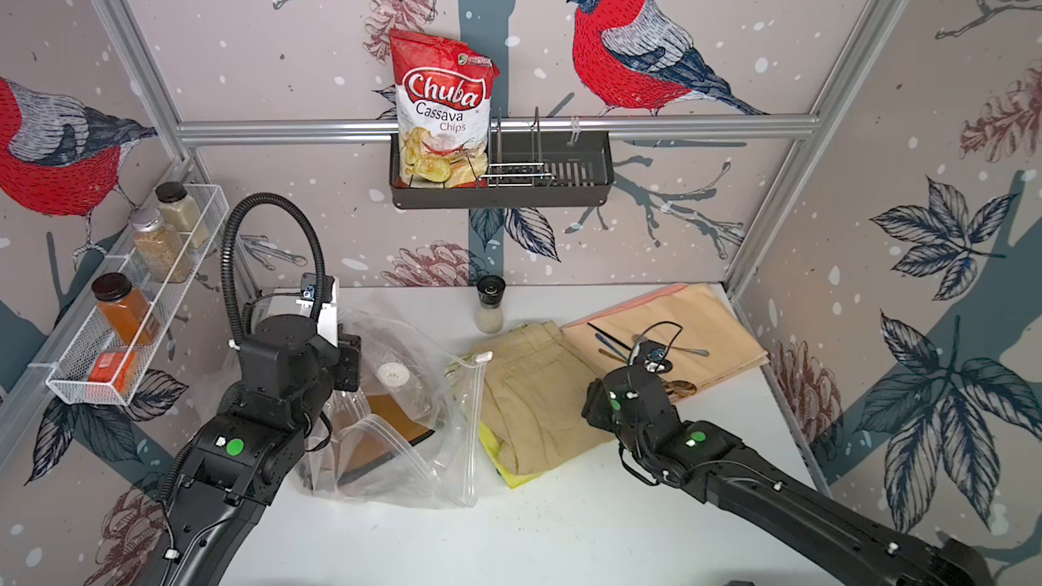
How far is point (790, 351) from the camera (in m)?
1.070
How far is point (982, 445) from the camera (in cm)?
67.6
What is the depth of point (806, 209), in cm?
102.5
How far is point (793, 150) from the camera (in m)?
0.999
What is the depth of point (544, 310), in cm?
119.4
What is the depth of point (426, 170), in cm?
87.8
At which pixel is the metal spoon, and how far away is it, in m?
(699, 351), 1.120 m
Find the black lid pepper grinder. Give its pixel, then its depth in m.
(490, 287), 1.078 m
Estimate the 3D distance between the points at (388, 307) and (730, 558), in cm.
84.4
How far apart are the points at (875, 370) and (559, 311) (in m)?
0.591
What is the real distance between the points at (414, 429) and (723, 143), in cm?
83.8
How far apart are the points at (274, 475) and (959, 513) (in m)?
0.909
